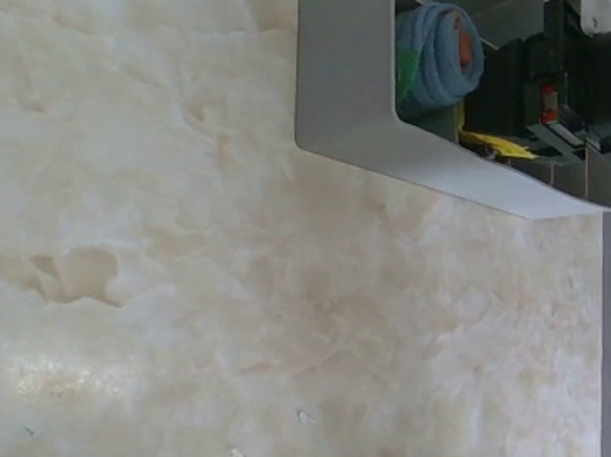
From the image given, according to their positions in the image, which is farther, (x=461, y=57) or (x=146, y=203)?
(x=461, y=57)

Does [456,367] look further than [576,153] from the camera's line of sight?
Yes

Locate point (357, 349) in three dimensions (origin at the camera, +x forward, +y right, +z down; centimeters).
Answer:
(42.8, 3.4, 7.9)

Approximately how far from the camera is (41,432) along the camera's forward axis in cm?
28.5

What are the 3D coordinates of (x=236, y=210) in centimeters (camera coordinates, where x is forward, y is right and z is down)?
(37.3, -3.8, -1.0)

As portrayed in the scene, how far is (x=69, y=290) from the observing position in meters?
0.302

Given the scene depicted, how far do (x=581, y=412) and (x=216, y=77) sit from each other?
19.98 inches

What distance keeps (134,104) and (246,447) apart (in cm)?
19.1

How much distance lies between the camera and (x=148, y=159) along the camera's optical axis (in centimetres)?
33.8

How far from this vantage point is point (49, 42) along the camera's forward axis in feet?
1.018

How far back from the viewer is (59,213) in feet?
0.994

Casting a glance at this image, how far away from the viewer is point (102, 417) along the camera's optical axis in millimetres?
305

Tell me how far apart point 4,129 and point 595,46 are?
29.3cm

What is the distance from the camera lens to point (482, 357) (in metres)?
0.531

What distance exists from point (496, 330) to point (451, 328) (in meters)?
0.068

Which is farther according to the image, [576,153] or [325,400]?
[325,400]

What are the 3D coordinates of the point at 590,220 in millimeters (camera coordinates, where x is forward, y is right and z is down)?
(703, 310, -9)

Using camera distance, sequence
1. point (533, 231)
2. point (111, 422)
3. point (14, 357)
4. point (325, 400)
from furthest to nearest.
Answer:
point (533, 231) → point (325, 400) → point (111, 422) → point (14, 357)

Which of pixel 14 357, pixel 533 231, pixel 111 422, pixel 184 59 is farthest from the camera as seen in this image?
pixel 533 231

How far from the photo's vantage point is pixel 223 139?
0.372 m

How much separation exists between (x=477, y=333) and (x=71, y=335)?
0.338 m

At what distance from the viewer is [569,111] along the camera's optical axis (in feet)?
1.091

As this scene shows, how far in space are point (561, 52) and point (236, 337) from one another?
226 mm
